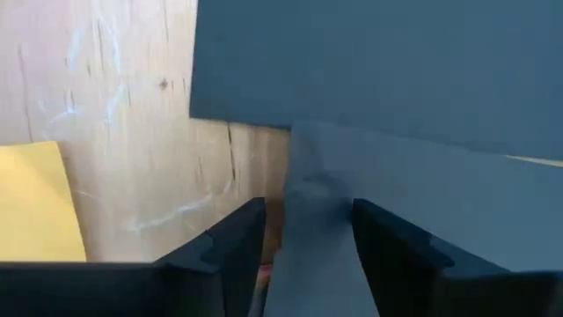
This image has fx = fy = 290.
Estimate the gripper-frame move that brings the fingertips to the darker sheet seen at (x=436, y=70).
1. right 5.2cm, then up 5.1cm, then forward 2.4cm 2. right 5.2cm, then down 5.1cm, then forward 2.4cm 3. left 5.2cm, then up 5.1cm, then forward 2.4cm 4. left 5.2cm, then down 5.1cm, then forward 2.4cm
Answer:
1
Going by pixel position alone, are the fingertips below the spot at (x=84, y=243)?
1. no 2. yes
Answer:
1
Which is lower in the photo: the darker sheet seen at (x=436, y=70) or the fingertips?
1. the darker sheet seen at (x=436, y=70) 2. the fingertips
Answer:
2
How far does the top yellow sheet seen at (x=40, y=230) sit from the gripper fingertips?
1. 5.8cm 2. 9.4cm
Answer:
2
